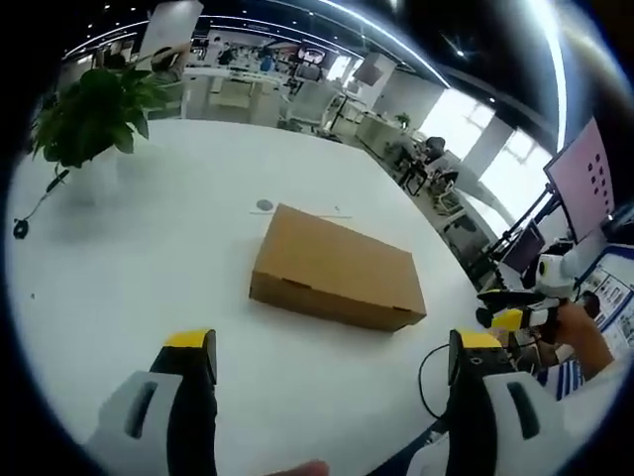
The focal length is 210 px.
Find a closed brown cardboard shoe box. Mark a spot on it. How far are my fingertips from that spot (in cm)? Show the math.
Where the fingertips would meet: pixel (325, 322), depth ~ 12.4 cm
Closed brown cardboard shoe box: pixel (337, 268), depth ~ 31.7 cm
Ahead = object depth - fingertip depth = 31.7 - 12.4 = 19.3 cm
Right of the fingertips ~ 1.5 cm
Down from the fingertips ~ -1.0 cm
Total distance = sqrt(ahead**2 + right**2 + down**2) = sqrt(19.3**2 + 1.5**2 + (-1.0)**2) = 19.4 cm
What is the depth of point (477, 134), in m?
3.583
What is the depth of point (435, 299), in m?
0.510
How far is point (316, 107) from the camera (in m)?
2.068
